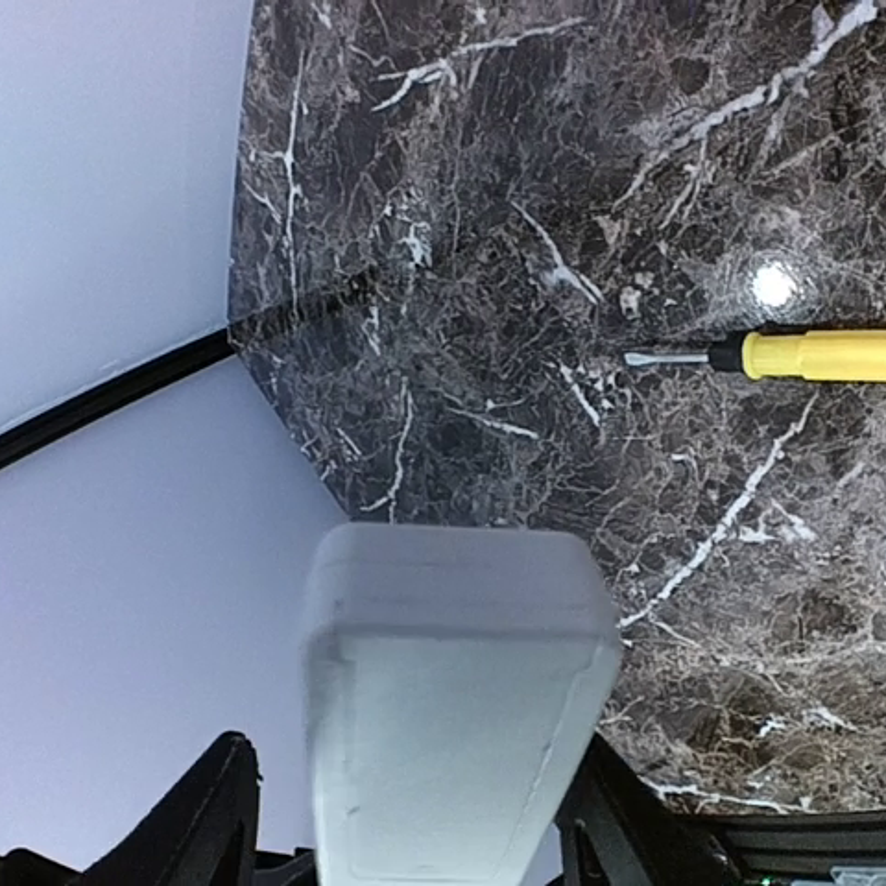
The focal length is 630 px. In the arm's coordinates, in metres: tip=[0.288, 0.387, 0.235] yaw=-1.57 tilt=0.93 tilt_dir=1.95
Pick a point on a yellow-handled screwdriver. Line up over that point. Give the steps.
Yellow-handled screwdriver: at (846, 355)
Where the gripper would land: (856, 341)
Error right in the picture ≈ -0.002 m
Error up in the picture ≈ -0.007 m
Picture right, in the arm's axes = (cos(yaw), sin(yaw)) = (cos(-1.57), sin(-1.57)) = (0.001, -1.000)
Picture up, in the arm's axes = (-sin(yaw), cos(yaw)) = (1.000, 0.001)
Move = error right × picture right + error up × picture up = -0.002 × (0.001, -1.000) + (-0.007) × (1.000, 0.001) = (-0.007, 0.002) m
Target = tip + move = (0.288, 0.387) + (-0.007, 0.002) = (0.281, 0.389) m
Length of the move = √((-0.007)² + 0.002²) = 0.007 m
Already lined up (within 0.02 m)? 0.007 < 0.02, so yes
